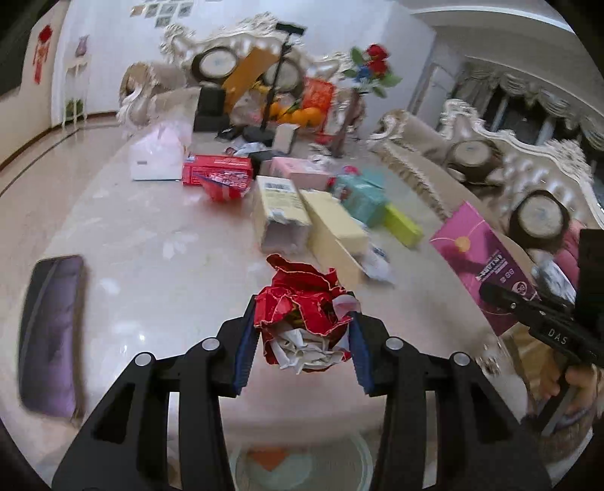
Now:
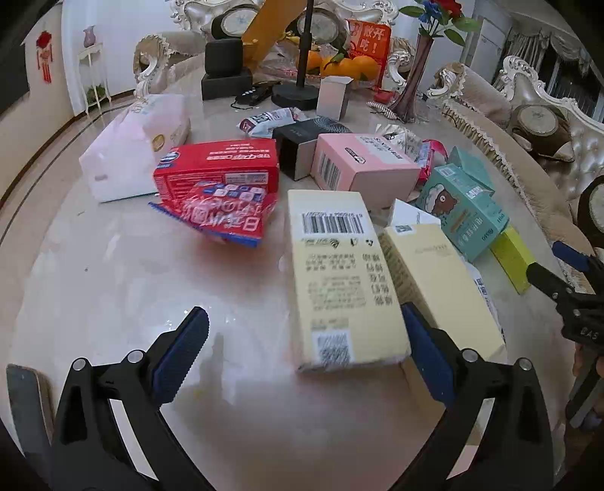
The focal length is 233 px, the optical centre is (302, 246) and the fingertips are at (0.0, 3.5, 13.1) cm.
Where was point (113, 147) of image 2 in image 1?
[157, 144]
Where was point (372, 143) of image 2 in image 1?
[303, 162]
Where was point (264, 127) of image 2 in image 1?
[242, 152]
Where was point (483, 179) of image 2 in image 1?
[376, 183]
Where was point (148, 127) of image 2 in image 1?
[180, 138]
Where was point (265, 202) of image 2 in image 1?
[247, 180]
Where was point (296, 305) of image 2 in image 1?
[262, 206]
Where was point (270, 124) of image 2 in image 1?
[246, 150]
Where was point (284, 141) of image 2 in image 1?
[255, 159]
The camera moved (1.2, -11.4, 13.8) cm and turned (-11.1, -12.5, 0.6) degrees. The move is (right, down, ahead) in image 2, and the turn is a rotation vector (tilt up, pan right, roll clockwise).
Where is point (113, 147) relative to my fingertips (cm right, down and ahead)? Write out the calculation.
In image 1: (157, 144)
Lens distortion: too large to triangulate
Estimated depth ≈ 14.3 cm
Right of the camera ≈ -16.9 cm
Down from the camera ≈ -8.9 cm
From the fingertips = (right, down, depth) - fingertips = (-16.9, -8.9, 14.3) - (0.0, 3.5, 13.1) = (-16.9, -12.4, 1.2) cm
Between the fingers? no
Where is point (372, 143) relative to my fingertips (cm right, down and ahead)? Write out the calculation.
In image 1: (303, 162)
Lens distortion: too large to triangulate
Estimated depth ≈ 19.4 cm
Right of the camera ≈ 6.5 cm
Down from the camera ≈ -9.5 cm
From the fingertips = (right, down, depth) - fingertips = (6.5, -9.5, 19.4) - (0.0, 3.5, 13.1) = (6.5, -13.0, 6.3) cm
Between the fingers? no
